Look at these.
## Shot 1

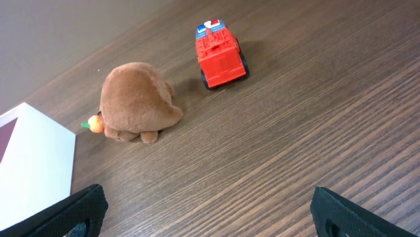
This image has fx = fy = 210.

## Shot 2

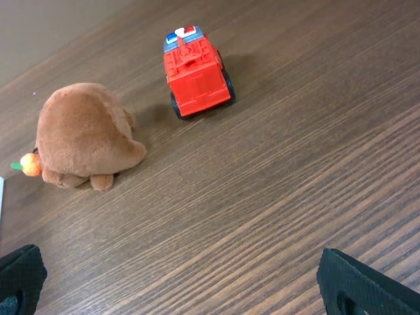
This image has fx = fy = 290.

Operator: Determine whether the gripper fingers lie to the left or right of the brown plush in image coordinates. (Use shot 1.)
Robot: Right
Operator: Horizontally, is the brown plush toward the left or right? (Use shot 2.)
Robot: Left
